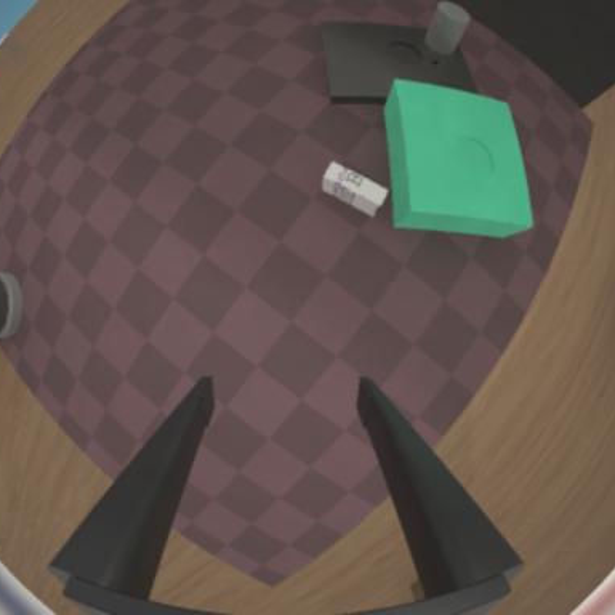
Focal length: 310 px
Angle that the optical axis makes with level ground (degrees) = 89
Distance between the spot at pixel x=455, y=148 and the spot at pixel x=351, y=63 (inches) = 6
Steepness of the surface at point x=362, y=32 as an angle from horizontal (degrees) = 0
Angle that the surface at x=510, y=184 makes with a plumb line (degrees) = 90
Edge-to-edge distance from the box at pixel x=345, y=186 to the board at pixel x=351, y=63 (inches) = 3
